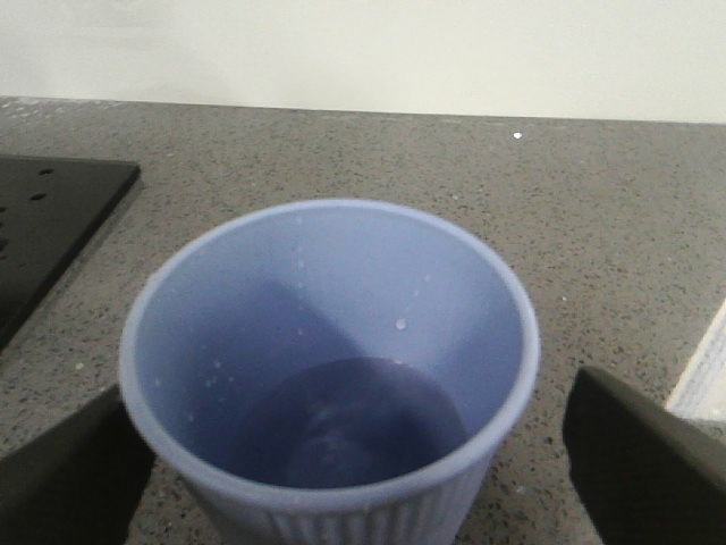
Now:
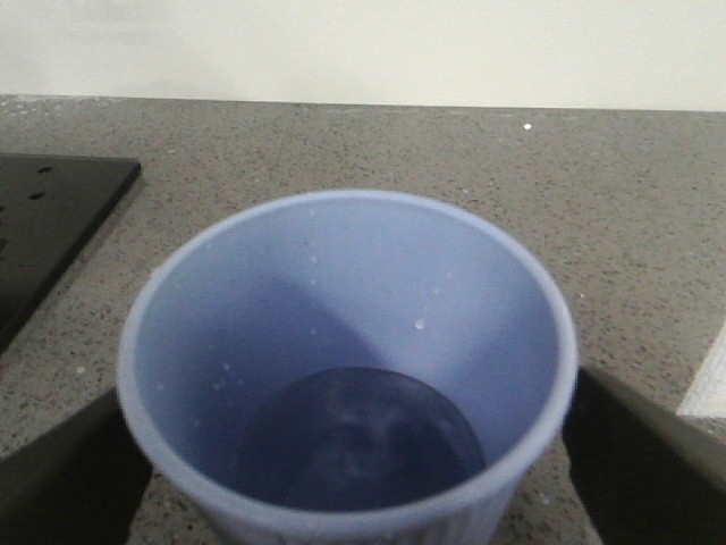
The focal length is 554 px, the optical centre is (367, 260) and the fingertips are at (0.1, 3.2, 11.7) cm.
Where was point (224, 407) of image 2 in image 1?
[215, 402]
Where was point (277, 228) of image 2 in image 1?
[266, 235]
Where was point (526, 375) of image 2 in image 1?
[496, 369]
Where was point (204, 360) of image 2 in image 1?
[198, 358]
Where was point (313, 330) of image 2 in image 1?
[300, 331]
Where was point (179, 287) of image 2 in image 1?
[175, 290]
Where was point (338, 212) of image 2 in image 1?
[324, 221]
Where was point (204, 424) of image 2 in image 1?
[197, 417]
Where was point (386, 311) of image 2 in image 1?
[369, 312]
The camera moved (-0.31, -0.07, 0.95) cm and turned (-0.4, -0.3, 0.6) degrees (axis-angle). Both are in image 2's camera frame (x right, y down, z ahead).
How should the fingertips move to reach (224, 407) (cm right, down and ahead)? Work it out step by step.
Same point in image 1: (215, 402)
Lens distortion: small
Corrected for the turn = (215, 402) rotated by (0.4, 0.3, -0.6) degrees = (220, 399)
Disparity in y = 399 - 407 = -8 px, too small to triangulate
Depth ≈ 13.3 cm
Right of the camera = (x - centre x) * depth / focal length = (224 - 367) * 13.3 / 554 = -3.4 cm
Down from the camera = (y - centre y) * depth / focal length = (407 - 260) * 13.3 / 554 = 3.5 cm
From the fingertips = (right, down, depth) - fingertips = (-3.4, 3.5, 13.3) - (0.1, 3.2, 11.7) = (-3.5, 0.3, 1.6) cm
Between the fingers? maybe
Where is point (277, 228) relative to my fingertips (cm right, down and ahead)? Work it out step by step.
Same point in image 1: (266, 235)
Lens distortion: small
Corrected for the turn = (266, 235) rotated by (0.4, 0.3, -0.6) degrees = (269, 232)
Disparity in x = 269 - 277 = -8 px, too small to triangulate
Depth ≈ 13.4 cm
Right of the camera = (x - centre x) * depth / focal length = (277 - 367) * 13.4 / 554 = -2.2 cm
Down from the camera = (y - centre y) * depth / focal length = (228 - 260) * 13.4 / 554 = -0.8 cm
From the fingertips = (right, down, depth) - fingertips = (-2.2, -0.8, 13.4) - (0.1, 3.2, 11.7) = (-2.3, -4.0, 1.7) cm
Between the fingers? no
